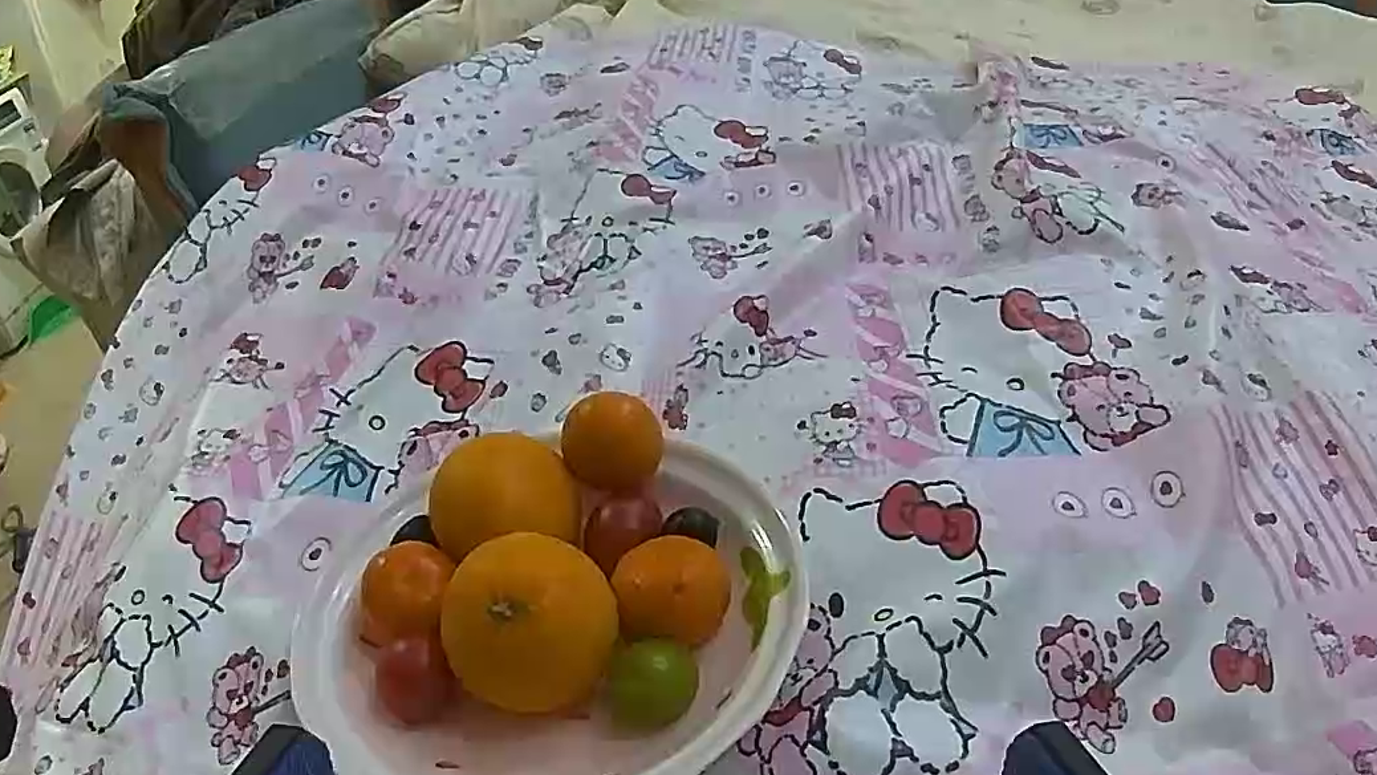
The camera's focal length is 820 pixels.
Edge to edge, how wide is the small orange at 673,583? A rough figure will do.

~4 centimetres.

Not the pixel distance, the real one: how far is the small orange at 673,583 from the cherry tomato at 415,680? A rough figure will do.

~10 centimetres.

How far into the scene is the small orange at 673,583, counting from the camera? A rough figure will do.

~29 centimetres.

